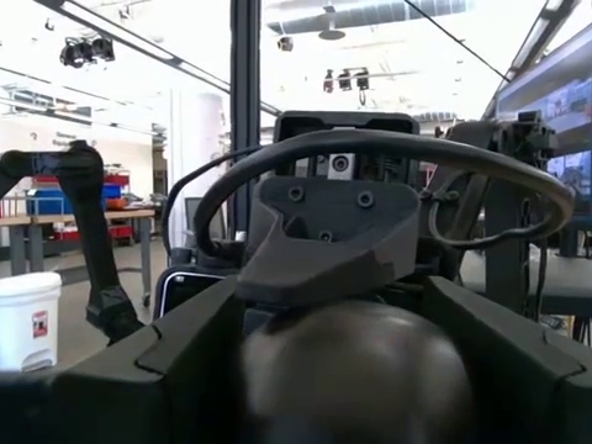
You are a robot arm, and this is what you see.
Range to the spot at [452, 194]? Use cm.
33.1
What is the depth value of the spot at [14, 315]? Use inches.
93.1
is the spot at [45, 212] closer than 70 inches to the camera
No
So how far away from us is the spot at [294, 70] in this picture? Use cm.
505.7
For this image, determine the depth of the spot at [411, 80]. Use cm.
507.3
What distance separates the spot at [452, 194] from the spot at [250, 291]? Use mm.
291
